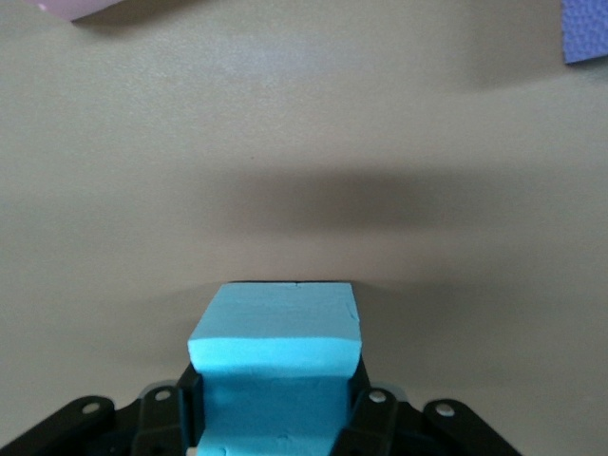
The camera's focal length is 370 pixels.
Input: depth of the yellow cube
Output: There isn't a yellow cube in this view.
